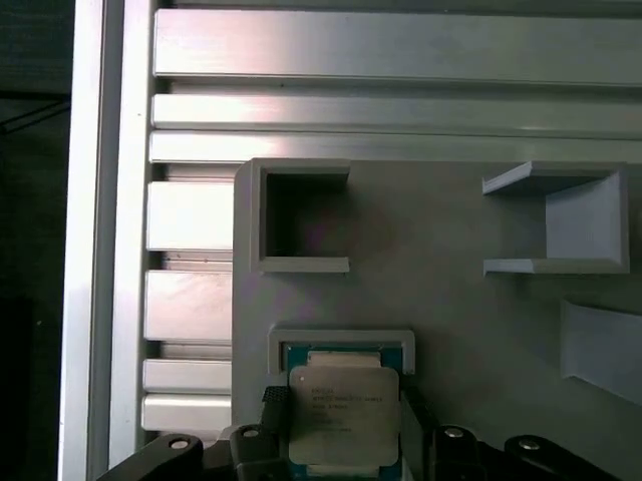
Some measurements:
How far away does the cpu at (343, 415) sit from the point where this was shot? Measure in m.
0.151 metres.
Need to know how much deeper the point at (50, 175) is than the grey tray at (431, 272). Measure in m.
0.852 metres.
Depth to the point at (249, 385), please. Measure in m.
0.168 metres.
Which of the point at (594, 345) and the point at (254, 79) is at the front, depth-wise?
The point at (594, 345).
Between the grey tray at (431, 272) and the cpu at (343, 415), what's the distance? Measure in m.
0.069 metres.
